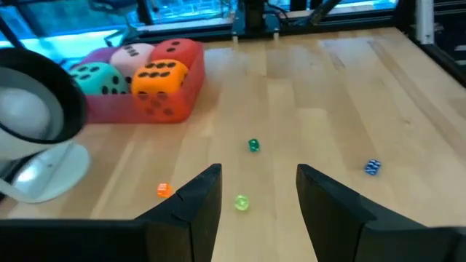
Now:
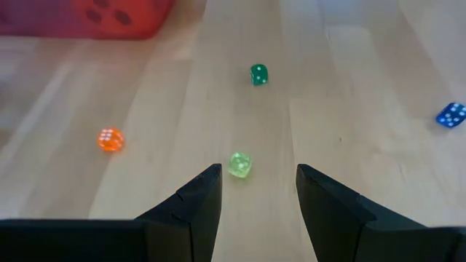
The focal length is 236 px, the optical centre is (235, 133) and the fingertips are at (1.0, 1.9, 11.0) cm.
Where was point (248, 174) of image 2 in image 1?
[247, 208]
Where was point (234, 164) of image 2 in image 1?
[238, 202]
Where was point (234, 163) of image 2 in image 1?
[238, 201]
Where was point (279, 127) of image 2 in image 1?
[266, 179]
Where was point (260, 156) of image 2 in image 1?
[255, 196]
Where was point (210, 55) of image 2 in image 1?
[223, 133]
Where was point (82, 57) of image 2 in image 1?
[142, 136]
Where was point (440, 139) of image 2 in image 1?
[365, 183]
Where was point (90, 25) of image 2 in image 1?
[147, 115]
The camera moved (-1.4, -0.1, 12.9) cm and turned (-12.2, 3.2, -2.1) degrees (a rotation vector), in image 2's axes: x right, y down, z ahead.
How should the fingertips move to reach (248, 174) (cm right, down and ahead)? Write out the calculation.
Same point in image 1: (247, 208)
Lens distortion: small
Corrected for the turn = (247, 208) rotated by (12.2, -3.2, 2.1) degrees = (232, 156)
Disparity in y = 156 - 174 = -18 px
Pixels from centre = 156 - 133 = 23 px
Depth = (focal length * move down - pixels from centre * move ahead) / disparity = (236 * (-0.1) - 23 * 12.9) / (-18) = (-23.6 - 296.7) / (-18) = -320.3 / (-18) = 17.8 cm
Right of the camera = (x - centre x) * depth / focal length = (248 - 235) * 17.8 / 236 = 1.0 cm
Down from the camera = (y - centre y) * depth / focal length = (174 - 133) * 17.8 / 236 = 3.1 cm
From the fingertips = (right, down, depth) - fingertips = (1.0, 3.1, 17.8) - (1.0, 1.9, 11.0) = (0.0, 1.2, 6.8) cm
Between the fingers? no
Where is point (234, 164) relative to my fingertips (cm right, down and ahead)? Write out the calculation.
Same point in image 1: (238, 202)
Lens distortion: small
Corrected for the turn = (238, 202) rotated by (12.2, -3.2, 2.1) degrees = (223, 150)
Disparity in y = 150 - 164 = -14 px
Pixels from centre = 150 - 133 = 17 px
Depth = (focal length * move down - pixels from centre * move ahead) / disparity = (236 * (-0.1) - 17 * 12.9) / (-14) = (-23.6 - 219.3) / (-14) = -242.9 / (-14) = 17.4 cm
Right of the camera = (x - centre x) * depth / focal length = (234 - 235) * 17.4 / 236 = -0.1 cm
Down from the camera = (y - centre y) * depth / focal length = (164 - 133) * 17.4 / 236 = 2.3 cm
From the fingertips = (right, down, depth) - fingertips = (-0.1, 2.3, 17.4) - (1.0, 1.9, 11.0) = (-1.1, 0.4, 6.4) cm
Between the fingers? no
